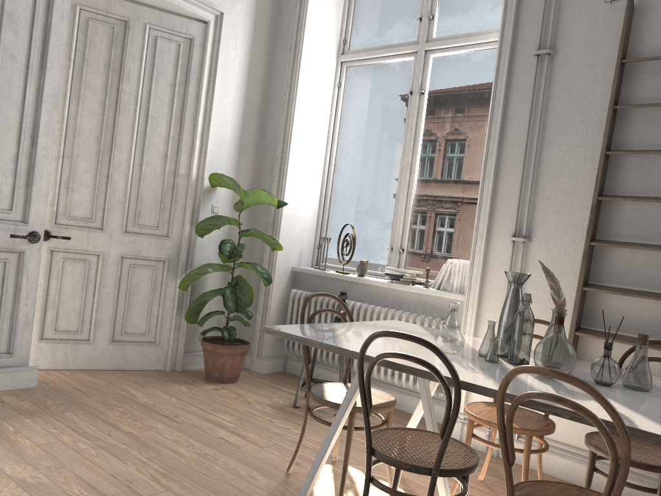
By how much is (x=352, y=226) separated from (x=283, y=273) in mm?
751

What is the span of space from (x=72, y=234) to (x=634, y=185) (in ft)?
12.3

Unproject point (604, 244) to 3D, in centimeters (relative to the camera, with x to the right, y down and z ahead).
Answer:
(151, -5, 316)

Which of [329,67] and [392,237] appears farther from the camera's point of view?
[329,67]

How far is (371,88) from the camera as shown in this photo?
503 centimetres

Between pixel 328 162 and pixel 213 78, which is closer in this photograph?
pixel 213 78

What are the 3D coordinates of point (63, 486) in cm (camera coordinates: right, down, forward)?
(-116, 101, 248)

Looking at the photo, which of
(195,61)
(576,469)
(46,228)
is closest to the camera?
(576,469)

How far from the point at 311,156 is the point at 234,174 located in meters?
0.70

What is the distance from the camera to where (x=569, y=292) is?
3365 mm

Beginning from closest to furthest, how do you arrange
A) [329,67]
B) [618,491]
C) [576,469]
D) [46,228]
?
[618,491]
[576,469]
[46,228]
[329,67]

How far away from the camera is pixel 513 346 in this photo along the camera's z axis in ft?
7.91

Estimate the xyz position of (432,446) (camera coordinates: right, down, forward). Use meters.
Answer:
(0.40, 0.76, 2.26)

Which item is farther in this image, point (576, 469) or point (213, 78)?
point (213, 78)

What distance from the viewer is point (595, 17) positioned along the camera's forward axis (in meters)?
3.37

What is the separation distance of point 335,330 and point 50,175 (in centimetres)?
233

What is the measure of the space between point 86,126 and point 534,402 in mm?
3740

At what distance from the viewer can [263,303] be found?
497cm

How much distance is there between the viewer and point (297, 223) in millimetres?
5071

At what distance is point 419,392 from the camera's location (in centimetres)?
426

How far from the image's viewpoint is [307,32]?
4911 mm

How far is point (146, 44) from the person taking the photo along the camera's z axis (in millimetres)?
4393

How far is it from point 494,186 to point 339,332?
1659 mm
